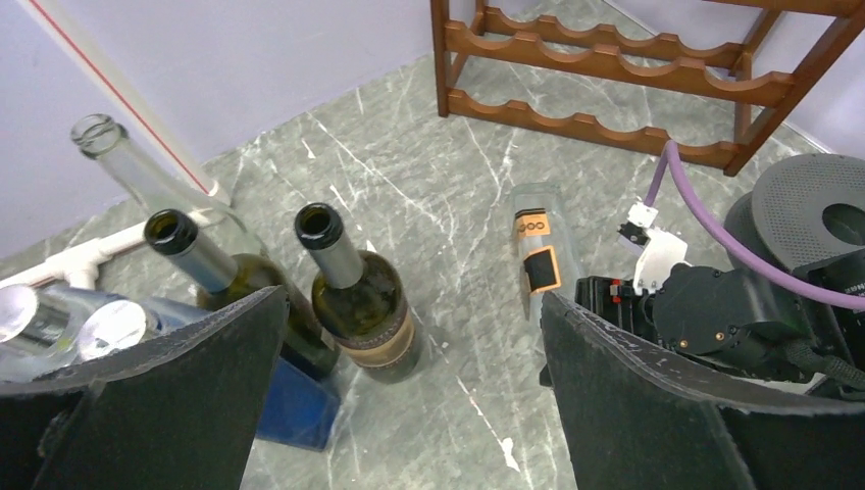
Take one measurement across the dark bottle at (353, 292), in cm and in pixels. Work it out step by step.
Real span ≈ 7.0 cm
Edge pixels: (320, 321), (389, 263)
Span in the image = √((389 − 320)² + (321 − 263)²) = 90 px
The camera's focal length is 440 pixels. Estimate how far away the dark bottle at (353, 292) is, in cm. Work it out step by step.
Distance = focal length × real span ÷ span in the image = 440 × 7.0 ÷ 90 = 34.2 cm
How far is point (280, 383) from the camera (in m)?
0.345
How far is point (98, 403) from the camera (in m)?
0.065
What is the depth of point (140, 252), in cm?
60.8
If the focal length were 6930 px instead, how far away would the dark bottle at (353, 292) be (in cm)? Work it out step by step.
Distance = focal length × real span ÷ span in the image = 6930 × 7.0 ÷ 90 = 539.0 cm
